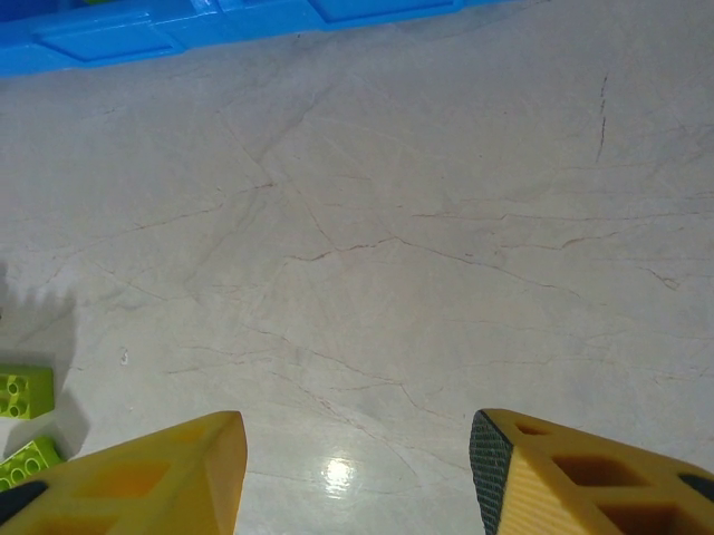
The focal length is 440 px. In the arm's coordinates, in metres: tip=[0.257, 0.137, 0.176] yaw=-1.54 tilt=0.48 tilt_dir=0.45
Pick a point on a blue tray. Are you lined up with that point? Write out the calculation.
Blue tray: at (46, 33)
Going straight down, the gripper lands at: (415, 321)
Gap right in the picture ≈ -0.191 m
Gap up in the picture ≈ 0.159 m
Picture right, in the arm's axes = (cos(yaw), sin(yaw)) = (cos(-1.54), sin(-1.54)) = (0.031, -1.000)
Picture up, in the arm's axes = (-sin(yaw), cos(yaw)) = (1.000, 0.031)
Move = gap right × picture right + gap up × picture up = -0.191 × (0.031, -1.000) + 0.159 × (1.000, 0.031) = (0.153, 0.196) m
Target = tip + move = (0.257, 0.137) + (0.153, 0.196) = (0.410, 0.333) m
Length of the move = √(0.153² + 0.196²) = 0.249 m
Lined up (within 0.02 m)? 0.249 ≥ 0.02, so no
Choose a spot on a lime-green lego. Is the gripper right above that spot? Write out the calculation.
Lime-green lego: at (26, 385)
Going straight down, the gripper lands at: (415, 321)
Gap right in the picture ≈ -0.266 m
Gap up in the picture ≈ -0.049 m
Picture right, in the arm's axes = (cos(yaw), sin(yaw)) = (cos(-1.54), sin(-1.54)) = (0.031, -1.000)
Picture up, in the arm's axes = (-sin(yaw), cos(yaw)) = (1.000, 0.031)
Move = gap right × picture right + gap up × picture up = -0.266 × (0.031, -1.000) + (-0.049) × (1.000, 0.031) = (-0.057, 0.264) m
Target = tip + move = (0.257, 0.137) + (-0.057, 0.264) = (0.200, 0.401) m
Length of the move = √((-0.057)² + 0.264²) = 0.270 m
Lined up (within 0.02 m)? 0.270 ≥ 0.02, so no
